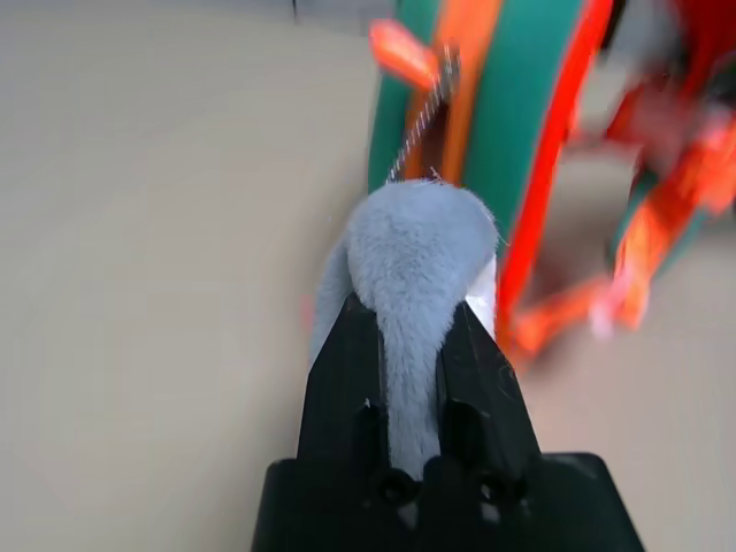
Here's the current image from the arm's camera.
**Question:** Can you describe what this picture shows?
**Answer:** A black gripper holds something soft, fuzzy and grey above a pale surface, with a green and orange striped item and other blurry orange and red things nearby.

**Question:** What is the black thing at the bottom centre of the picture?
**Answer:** A robot gripper

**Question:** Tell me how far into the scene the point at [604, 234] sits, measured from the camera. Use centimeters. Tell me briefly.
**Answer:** Estimated at 42 cm.

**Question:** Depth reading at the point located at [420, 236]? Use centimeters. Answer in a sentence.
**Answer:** Its depth is about 13 cm.

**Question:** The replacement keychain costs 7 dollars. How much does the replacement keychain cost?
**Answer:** The replacement keychain costs 7 dollars.

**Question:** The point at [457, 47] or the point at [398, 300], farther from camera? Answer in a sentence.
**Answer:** The point at [457, 47] is more distant.

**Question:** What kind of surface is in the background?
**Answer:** A plain beige surface

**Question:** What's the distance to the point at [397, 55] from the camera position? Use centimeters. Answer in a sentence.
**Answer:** It's roughly 20 cm from the lens.

